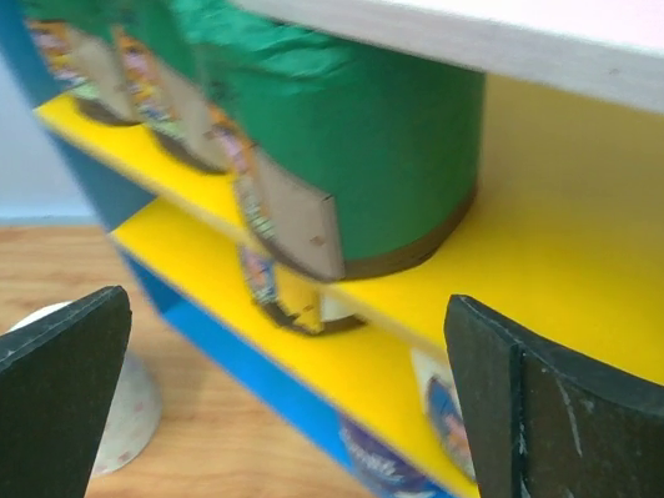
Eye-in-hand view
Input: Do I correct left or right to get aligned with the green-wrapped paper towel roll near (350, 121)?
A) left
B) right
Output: B
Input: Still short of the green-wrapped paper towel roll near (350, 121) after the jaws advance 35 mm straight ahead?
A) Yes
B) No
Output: A
